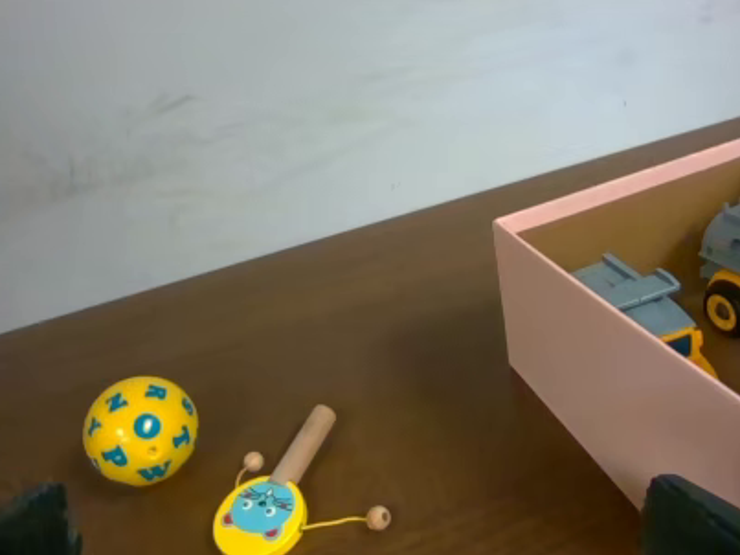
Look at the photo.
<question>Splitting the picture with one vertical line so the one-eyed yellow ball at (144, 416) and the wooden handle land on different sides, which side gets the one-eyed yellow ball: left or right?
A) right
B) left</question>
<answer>B</answer>
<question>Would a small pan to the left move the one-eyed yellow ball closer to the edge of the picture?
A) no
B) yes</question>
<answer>A</answer>
